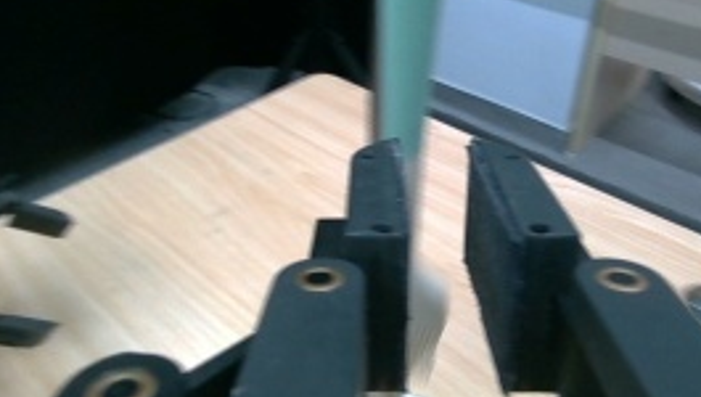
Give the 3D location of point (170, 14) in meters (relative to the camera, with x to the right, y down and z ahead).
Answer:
(-0.521, -0.536, 1.664)

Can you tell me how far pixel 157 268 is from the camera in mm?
516

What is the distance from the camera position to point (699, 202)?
152.6 cm

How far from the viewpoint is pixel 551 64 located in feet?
5.308

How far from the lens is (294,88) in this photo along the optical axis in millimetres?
765

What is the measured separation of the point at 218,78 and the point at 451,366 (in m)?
1.640

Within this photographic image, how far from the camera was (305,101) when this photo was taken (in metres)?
0.735

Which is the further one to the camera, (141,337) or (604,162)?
(604,162)

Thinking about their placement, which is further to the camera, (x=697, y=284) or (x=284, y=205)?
(x=284, y=205)

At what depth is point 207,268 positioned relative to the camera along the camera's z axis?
0.514 meters

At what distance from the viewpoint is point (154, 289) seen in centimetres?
49.6

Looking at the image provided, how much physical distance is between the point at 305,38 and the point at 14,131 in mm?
791

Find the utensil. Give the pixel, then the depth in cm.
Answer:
(408, 3), 15.6 cm

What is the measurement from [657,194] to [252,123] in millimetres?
1301

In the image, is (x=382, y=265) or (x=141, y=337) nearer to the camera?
(x=382, y=265)

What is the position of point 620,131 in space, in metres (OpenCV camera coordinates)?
(0.885, -0.221, 1.820)

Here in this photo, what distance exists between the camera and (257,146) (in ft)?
2.160

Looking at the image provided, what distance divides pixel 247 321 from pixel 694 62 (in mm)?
1377
